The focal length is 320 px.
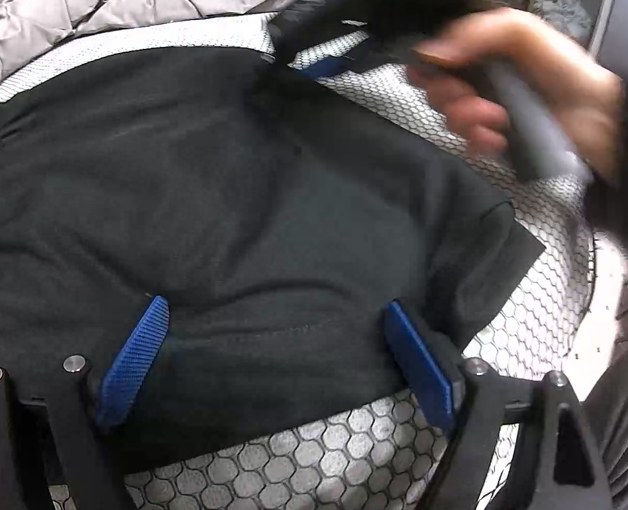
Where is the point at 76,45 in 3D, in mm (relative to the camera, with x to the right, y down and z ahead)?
(-480, -421, 404)

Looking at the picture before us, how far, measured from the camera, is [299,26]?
13.4 centimetres

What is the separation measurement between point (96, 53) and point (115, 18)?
13.5cm

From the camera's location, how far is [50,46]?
1.181 ft

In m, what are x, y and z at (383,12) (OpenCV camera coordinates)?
(0.039, -0.119, 0.123)

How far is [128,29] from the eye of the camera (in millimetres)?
459

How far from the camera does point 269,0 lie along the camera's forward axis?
555 mm

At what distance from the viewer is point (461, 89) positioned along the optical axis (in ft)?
0.454

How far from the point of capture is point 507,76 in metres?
0.123

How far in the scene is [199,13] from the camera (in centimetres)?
50.2

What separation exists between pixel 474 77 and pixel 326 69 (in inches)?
4.45

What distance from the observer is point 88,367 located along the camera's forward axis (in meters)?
0.068

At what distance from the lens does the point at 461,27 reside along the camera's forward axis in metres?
0.114

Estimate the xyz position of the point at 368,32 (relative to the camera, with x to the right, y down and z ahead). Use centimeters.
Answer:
(3.4, -11.7, 13.9)

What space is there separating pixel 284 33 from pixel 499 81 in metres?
0.118
